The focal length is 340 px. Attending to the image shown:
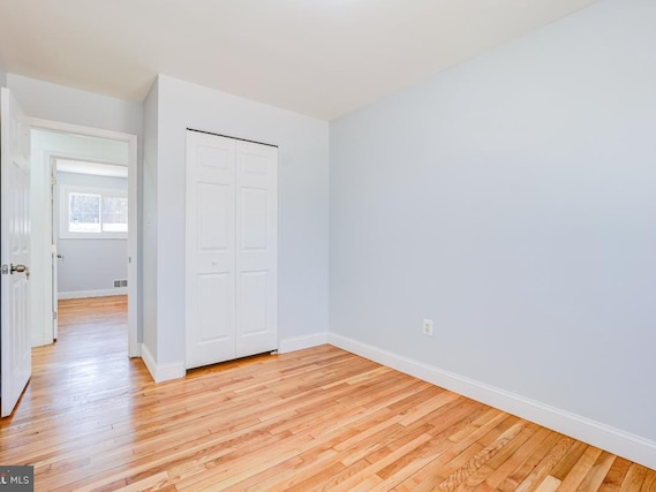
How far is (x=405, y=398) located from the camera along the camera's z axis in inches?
97.0

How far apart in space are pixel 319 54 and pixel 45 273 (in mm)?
3542

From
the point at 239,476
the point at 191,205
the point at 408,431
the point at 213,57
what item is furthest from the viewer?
the point at 191,205

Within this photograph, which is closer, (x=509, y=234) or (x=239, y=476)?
(x=239, y=476)

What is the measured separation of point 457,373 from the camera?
256cm

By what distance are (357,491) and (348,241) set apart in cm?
228

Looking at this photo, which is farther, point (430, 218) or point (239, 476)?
point (430, 218)

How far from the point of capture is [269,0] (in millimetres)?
1838

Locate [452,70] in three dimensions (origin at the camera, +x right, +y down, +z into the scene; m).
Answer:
(0.92, -1.31, 2.55)

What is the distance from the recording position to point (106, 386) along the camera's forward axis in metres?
2.57

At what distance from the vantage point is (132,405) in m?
2.29

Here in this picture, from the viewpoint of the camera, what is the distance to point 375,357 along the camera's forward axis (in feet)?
10.5

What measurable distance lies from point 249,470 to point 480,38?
2.83 m

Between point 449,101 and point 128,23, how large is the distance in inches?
86.7

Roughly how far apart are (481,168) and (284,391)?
2157 millimetres

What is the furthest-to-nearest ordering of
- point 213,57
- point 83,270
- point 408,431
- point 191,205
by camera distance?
point 83,270 → point 191,205 → point 213,57 → point 408,431

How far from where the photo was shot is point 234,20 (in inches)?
79.0

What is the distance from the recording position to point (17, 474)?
1580 mm

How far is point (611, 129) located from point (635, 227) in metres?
0.54

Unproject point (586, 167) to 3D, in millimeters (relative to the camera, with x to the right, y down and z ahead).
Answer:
(1448, -441, 1938)

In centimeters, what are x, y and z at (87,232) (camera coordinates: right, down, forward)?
(-472, -27, 660)

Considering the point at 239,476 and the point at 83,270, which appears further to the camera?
the point at 83,270

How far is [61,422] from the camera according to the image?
2.05 m
